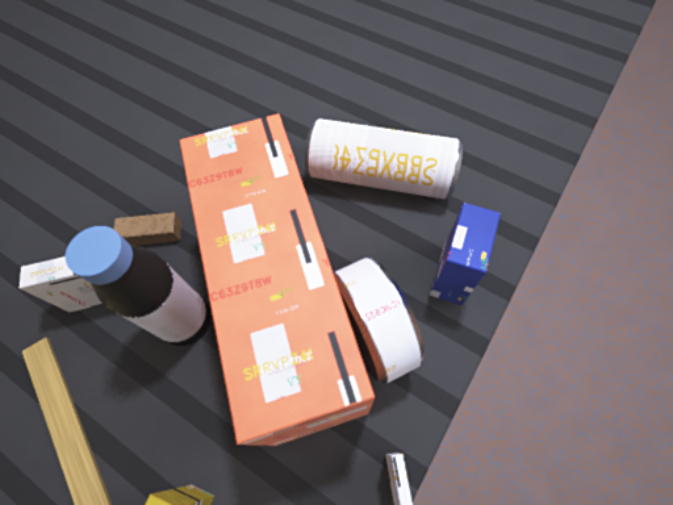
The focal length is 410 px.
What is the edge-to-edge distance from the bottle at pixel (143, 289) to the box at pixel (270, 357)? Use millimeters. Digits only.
28

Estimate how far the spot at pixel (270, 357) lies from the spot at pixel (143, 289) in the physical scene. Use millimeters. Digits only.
92

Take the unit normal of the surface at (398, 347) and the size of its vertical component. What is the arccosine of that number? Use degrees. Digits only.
45

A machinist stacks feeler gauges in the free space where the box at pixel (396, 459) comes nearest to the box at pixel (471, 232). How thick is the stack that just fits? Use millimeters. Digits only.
124

